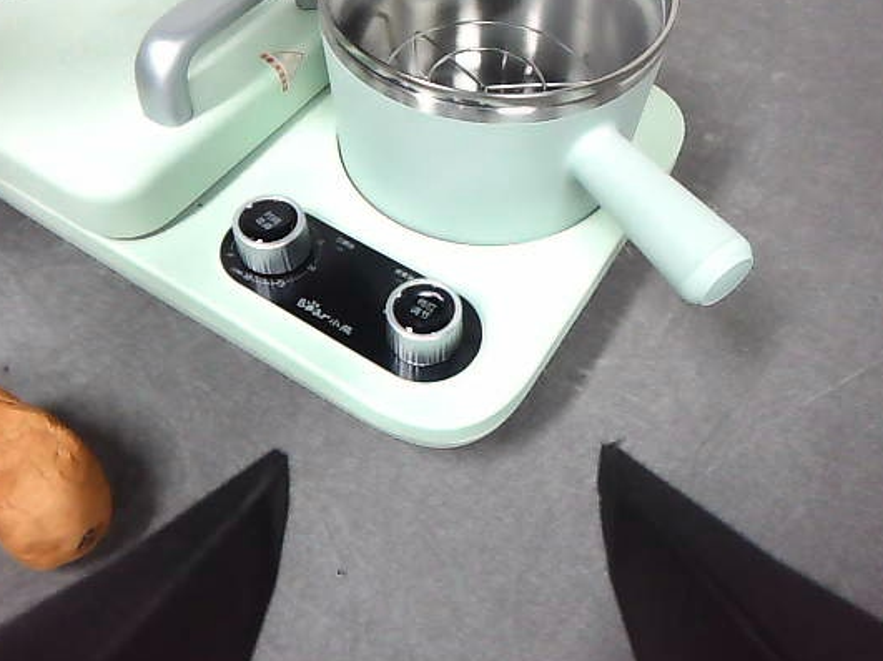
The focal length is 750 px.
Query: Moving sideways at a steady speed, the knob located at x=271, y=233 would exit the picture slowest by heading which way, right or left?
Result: right
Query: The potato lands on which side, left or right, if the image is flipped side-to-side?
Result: right
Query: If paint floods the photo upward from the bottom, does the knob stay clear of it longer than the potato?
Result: yes
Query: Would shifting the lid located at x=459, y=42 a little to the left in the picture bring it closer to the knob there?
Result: yes
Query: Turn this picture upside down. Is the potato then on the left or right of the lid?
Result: right
